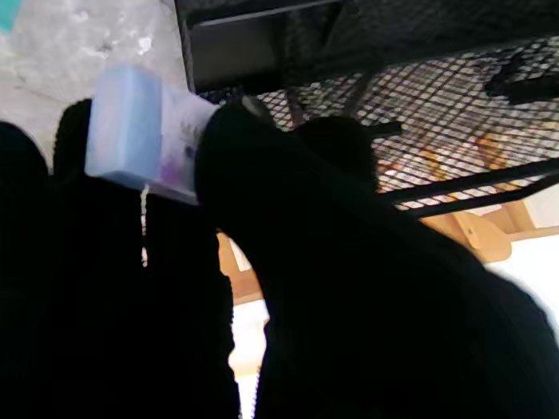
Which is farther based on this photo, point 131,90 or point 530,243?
point 530,243

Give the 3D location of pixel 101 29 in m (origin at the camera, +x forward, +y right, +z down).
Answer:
(0.175, -0.076, -0.077)

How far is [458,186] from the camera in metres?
0.187

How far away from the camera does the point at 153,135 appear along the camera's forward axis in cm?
8.3

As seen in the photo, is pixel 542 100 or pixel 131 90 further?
pixel 542 100

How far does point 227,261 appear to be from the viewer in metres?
0.423

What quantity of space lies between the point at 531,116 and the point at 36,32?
0.206 meters

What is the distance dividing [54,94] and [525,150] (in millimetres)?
214

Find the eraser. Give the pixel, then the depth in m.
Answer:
[141, 130], 0.081 m

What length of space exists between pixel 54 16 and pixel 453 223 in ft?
1.198

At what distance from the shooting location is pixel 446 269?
67mm

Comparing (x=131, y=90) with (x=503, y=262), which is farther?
(x=503, y=262)

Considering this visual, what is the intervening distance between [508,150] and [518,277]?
0.243 m

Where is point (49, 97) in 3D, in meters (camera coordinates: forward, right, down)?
(0.207, -0.119, -0.058)

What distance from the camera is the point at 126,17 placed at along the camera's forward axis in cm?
17.3

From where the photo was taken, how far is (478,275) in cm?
6.7

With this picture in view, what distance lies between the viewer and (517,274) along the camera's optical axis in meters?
0.404

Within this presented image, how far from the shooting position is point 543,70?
0.647ft
